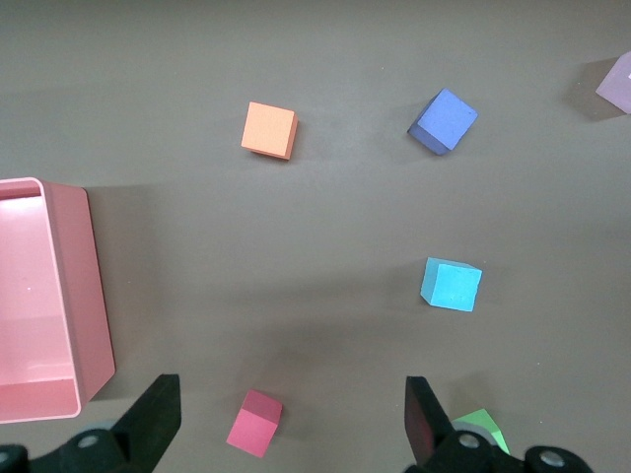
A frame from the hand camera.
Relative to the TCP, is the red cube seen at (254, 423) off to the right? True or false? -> False
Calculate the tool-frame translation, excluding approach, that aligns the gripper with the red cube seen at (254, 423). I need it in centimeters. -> Left by 8.1cm and down by 23.1cm
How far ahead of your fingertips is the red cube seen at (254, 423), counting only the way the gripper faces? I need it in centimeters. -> 36.0cm
